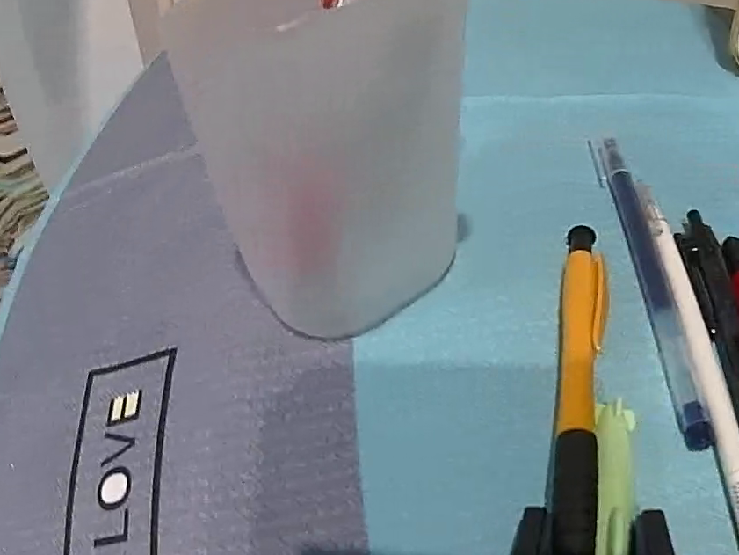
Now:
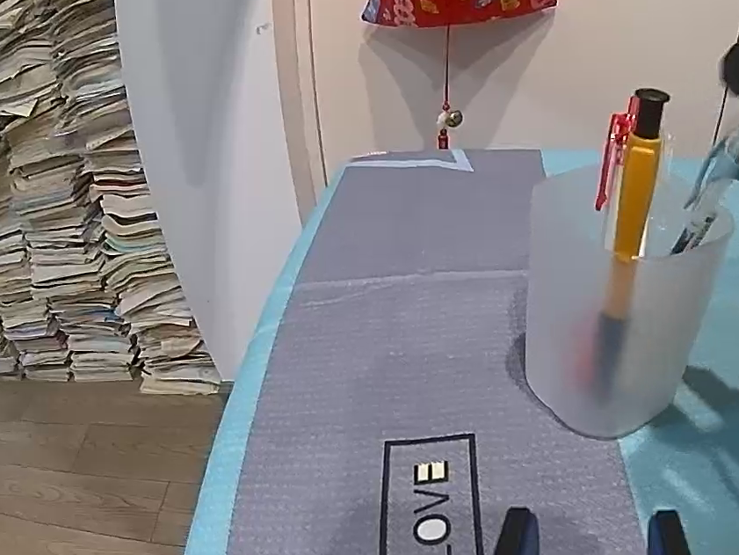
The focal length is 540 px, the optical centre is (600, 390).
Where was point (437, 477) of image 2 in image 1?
[129, 413]
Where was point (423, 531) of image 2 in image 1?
[106, 491]
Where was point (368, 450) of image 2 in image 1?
[74, 386]
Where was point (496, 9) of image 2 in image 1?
out of view
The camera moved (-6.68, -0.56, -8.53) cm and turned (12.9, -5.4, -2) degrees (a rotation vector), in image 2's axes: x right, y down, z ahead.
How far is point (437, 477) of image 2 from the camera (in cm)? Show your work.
Match in image 1: (129, 413)
Lens distortion: too large to triangulate
Depth ≈ 21.1 cm
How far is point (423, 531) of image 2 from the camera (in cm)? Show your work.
Match in image 1: (106, 491)
Lens distortion: too large to triangulate
Depth ≈ 19.4 cm
